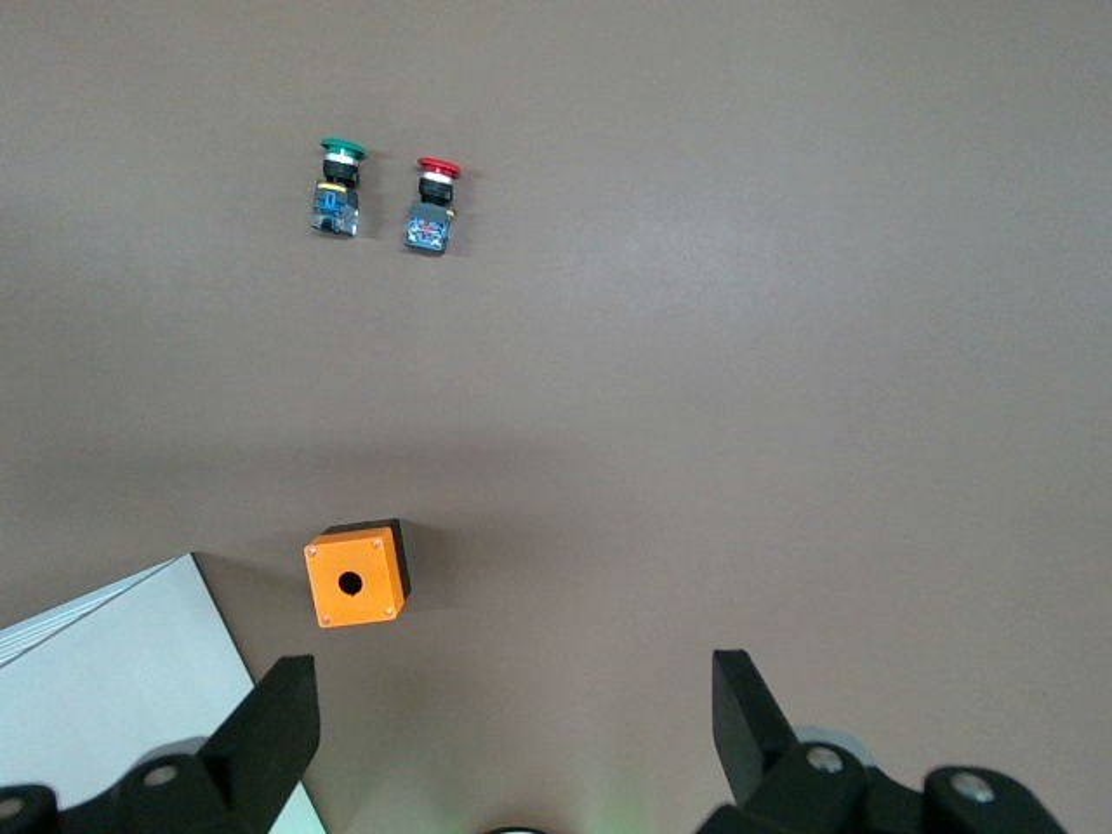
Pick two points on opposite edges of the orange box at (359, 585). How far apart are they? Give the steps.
Actual size ~ 9.0 cm
Edge pixels: (351, 525), (365, 623)
Size in the image = sqrt((365 - 351)**2 + (623 - 525)**2) = 99 px
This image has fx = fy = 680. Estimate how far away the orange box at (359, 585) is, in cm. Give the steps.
Depth = focal length * actual size / size in the image = 680 * 9.0 / 99 = 61.8 cm
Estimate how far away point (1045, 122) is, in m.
0.602
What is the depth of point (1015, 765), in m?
0.689
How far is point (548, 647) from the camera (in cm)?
67.6
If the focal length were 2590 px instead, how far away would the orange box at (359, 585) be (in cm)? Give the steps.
Depth = focal length * actual size / size in the image = 2590 * 9.0 / 99 = 235.5 cm
